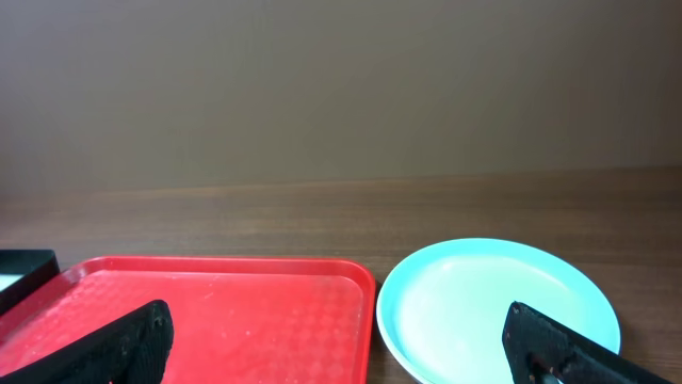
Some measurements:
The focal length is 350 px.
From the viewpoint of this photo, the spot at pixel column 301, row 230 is 49.5 centimetres away.
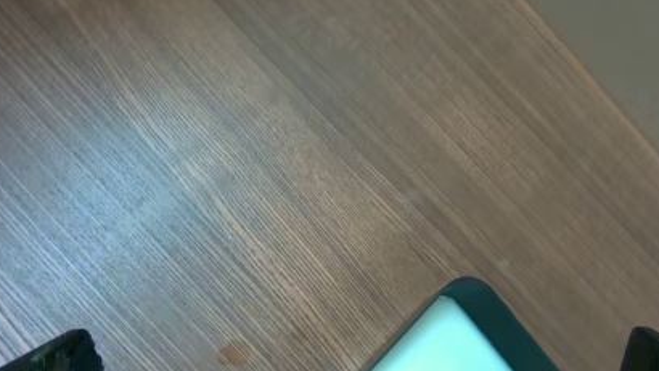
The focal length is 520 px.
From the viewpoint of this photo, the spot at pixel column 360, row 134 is 40.9 centimetres away.
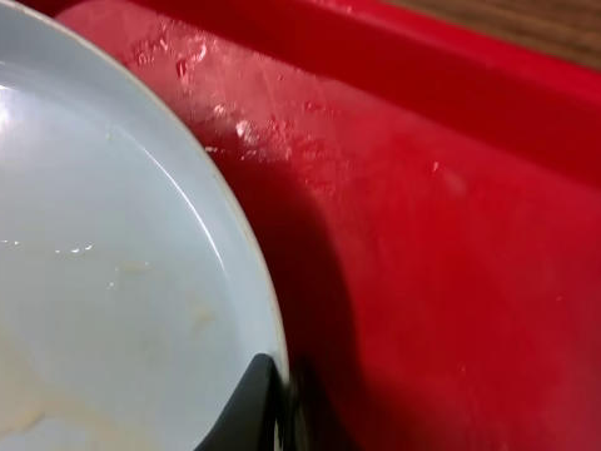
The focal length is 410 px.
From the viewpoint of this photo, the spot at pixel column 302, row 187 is 10.2 centimetres away.
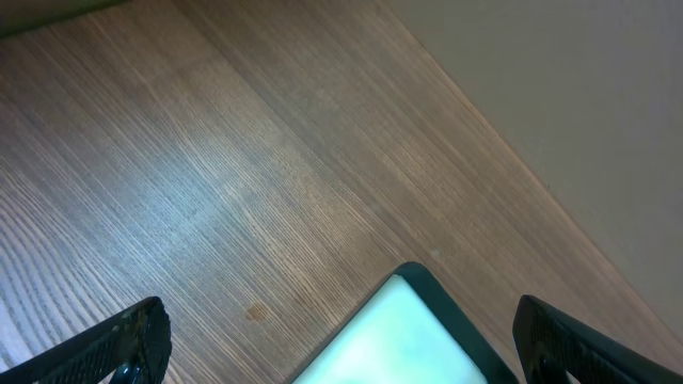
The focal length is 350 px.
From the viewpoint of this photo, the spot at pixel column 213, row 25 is 41.7 centimetres away.
